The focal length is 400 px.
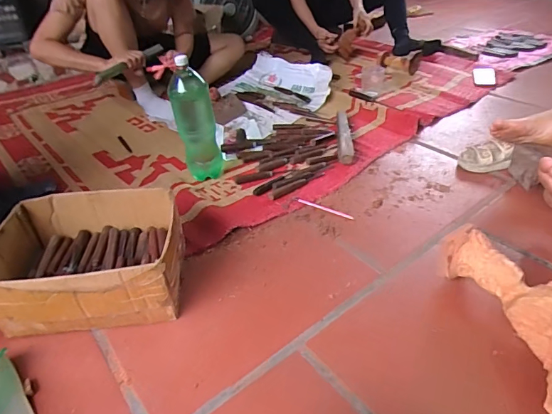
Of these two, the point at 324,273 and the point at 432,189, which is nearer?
the point at 324,273

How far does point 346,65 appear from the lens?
2063 millimetres

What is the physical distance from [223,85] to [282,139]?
734mm

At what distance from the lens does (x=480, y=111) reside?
148.6cm

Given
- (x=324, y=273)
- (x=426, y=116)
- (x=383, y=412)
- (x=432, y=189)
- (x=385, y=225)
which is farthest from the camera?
(x=426, y=116)

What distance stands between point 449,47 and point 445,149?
3.770ft

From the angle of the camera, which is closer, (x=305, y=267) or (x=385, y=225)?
(x=305, y=267)

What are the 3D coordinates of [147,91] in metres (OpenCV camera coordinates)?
(-0.523, -0.471, 1.639)

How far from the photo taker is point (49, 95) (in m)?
2.167

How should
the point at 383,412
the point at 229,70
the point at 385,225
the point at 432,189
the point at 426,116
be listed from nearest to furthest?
the point at 383,412
the point at 385,225
the point at 432,189
the point at 426,116
the point at 229,70

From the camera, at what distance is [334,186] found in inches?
43.42

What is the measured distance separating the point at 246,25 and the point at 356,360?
98.84 inches

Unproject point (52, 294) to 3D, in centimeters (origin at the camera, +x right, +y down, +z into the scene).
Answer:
(-37.6, 14.8, 67.5)

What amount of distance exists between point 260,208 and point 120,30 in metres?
0.989

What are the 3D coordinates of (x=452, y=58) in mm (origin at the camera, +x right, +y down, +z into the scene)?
(868, -728, 1974)

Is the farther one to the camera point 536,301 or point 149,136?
point 149,136

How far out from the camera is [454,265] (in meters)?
0.745

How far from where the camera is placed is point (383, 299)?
2.498 ft

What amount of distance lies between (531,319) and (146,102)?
1.499 metres

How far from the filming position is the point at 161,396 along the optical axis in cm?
63.8

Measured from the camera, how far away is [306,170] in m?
1.185

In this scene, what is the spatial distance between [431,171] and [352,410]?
75.9 cm

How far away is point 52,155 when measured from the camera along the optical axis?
140.5 cm
